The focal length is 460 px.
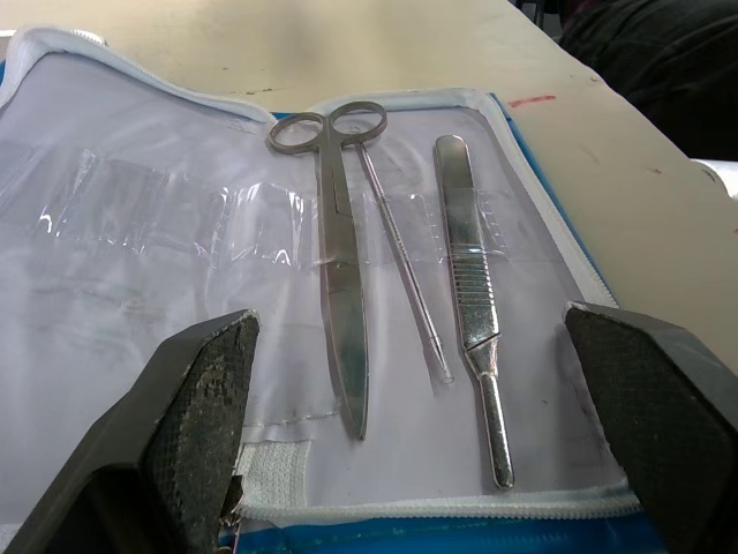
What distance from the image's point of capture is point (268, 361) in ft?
0.318

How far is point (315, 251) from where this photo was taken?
12.0 cm

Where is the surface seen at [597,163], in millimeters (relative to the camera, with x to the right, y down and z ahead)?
(77, -38, 152)

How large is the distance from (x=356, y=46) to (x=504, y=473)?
229 millimetres

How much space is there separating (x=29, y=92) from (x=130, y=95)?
0.028 meters

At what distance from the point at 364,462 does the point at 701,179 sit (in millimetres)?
139

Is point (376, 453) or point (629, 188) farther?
point (629, 188)

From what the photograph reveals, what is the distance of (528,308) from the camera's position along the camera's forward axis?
0.103m

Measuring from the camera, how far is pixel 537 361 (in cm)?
9.4

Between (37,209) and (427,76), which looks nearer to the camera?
(37,209)

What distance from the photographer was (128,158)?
5.36 inches

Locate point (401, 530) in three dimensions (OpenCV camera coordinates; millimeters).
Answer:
(5, 42, 73)

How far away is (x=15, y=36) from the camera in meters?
0.135

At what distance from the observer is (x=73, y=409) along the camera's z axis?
8.9cm

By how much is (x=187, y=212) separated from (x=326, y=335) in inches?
2.29

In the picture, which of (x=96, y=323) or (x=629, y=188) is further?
(x=629, y=188)

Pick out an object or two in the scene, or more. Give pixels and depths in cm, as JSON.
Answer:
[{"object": "thin probe", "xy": [408, 278], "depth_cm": 11.2}]

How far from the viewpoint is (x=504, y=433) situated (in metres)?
0.083
